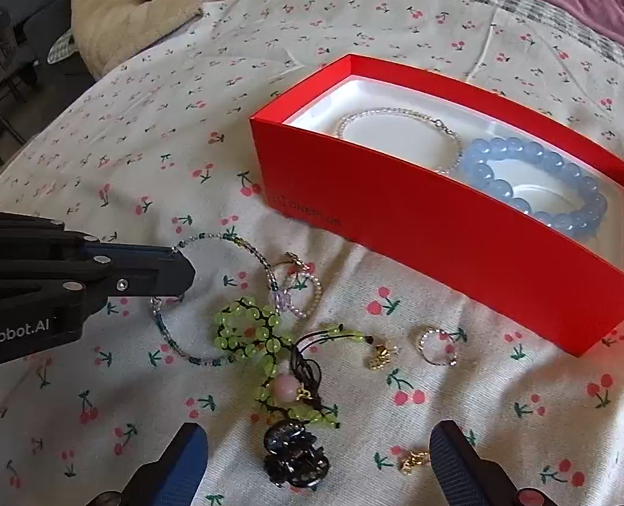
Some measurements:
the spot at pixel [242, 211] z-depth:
19.4 cm
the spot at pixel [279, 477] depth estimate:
10.7 cm
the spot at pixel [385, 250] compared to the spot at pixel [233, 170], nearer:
The spot at pixel [385, 250]
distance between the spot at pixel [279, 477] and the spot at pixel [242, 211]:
13.4 cm
